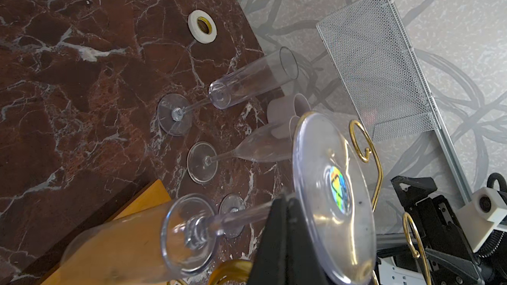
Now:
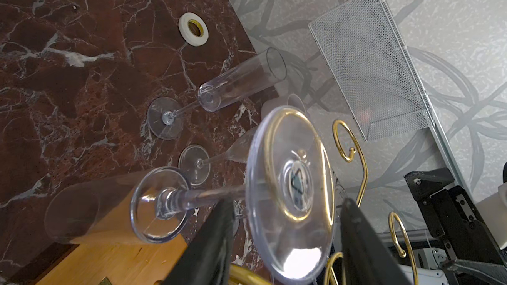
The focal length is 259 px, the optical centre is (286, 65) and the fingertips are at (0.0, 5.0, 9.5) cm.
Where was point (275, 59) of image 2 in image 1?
[285, 60]
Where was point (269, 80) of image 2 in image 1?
[277, 80]
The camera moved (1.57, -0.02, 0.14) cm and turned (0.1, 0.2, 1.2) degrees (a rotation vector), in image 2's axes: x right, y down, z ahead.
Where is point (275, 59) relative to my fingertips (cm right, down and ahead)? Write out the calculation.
In image 1: (285, 60)
Lens distortion: small
Corrected for the turn = (285, 60) rotated by (-0.1, -0.2, -1.2) degrees = (284, 60)
Shift in x = 284 − 275 = 9 px, too small to triangulate
Estimated depth ≈ 35.6 cm
Right of the camera = (x − centre x) × depth / focal length = (275 − 286) × 35.6 / 259 = -1.5 cm
Down from the camera = (y − centre y) × depth / focal length = (59 − 65) × 35.6 / 259 = -0.8 cm
Offset = (right, down, depth) − fingertips = (-1.5, -0.8, 35.6) − (0.0, 5.0, 9.5) = (-1.5, -5.8, 26.1) cm
Would the fingertips close on that exact spot? no
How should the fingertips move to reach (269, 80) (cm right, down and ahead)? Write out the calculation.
In image 1: (277, 80)
Lens distortion: small
Corrected for the turn = (277, 80) rotated by (-0.1, -0.2, -1.2) degrees = (276, 81)
Shift in x = 276 − 269 = 7 px, too small to triangulate
Estimated depth ≈ 34.9 cm
Right of the camera = (x − centre x) × depth / focal length = (269 − 286) × 34.9 / 259 = -2.3 cm
Down from the camera = (y − centre y) × depth / focal length = (80 − 65) × 34.9 / 259 = 2.0 cm
Offset = (right, down, depth) − fingertips = (-2.3, 2.0, 34.9) − (0.0, 5.0, 9.5) = (-2.3, -3.0, 25.4) cm
Would the fingertips close on that exact spot? no
